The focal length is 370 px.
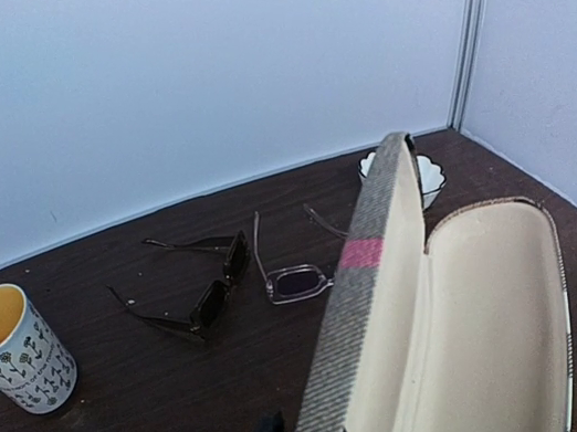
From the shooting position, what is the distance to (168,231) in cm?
53.8

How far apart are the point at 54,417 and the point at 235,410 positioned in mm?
201

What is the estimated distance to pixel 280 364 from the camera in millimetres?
359

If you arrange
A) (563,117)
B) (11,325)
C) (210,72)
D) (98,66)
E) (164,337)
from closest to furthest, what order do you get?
(11,325), (164,337), (98,66), (210,72), (563,117)

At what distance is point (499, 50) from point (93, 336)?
0.905 meters

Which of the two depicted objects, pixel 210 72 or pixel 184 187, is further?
pixel 184 187

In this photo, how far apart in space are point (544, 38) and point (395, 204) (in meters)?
0.744

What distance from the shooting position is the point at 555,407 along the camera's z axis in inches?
3.35

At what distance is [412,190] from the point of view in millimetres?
140

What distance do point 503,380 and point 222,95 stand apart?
0.550 meters

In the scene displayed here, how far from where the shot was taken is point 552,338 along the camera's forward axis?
10.1 cm

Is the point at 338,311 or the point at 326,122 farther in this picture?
the point at 326,122

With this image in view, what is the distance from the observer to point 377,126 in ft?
2.448

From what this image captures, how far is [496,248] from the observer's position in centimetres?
14.0

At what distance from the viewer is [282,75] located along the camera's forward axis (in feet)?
1.944

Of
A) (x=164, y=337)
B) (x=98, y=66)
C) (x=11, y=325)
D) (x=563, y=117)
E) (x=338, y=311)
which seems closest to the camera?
(x=338, y=311)

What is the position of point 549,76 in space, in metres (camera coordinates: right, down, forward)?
(0.519, -0.289, 0.585)

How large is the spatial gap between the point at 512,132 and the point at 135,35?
2.501 feet

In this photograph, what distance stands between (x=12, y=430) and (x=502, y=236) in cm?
47.1

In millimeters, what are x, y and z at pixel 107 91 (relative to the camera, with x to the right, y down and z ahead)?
(-259, -182, 474)

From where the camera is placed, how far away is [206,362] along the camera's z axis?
14.24 inches

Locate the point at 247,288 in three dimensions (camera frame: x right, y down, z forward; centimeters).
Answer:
(-5.0, 8.8, 44.3)

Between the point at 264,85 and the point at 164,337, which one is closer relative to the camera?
the point at 164,337
